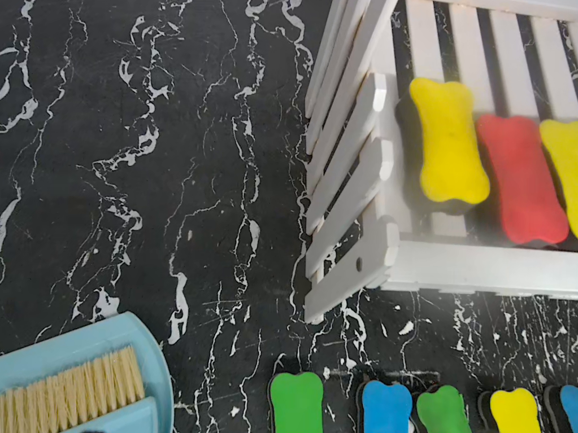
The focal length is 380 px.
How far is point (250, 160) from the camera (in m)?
0.35
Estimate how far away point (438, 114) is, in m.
0.20
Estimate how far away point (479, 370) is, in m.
0.32
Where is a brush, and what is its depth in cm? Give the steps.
Pixel: (42, 422)
Edges: (43, 378), (64, 431)
Span in pixels = √((64 - 43)² + (431 - 378)²) = 57 px
Physical span ≈ 3.7 cm
Depth = focal length · physical span / span in pixels = 380 · 3.7 / 57 = 24.7 cm
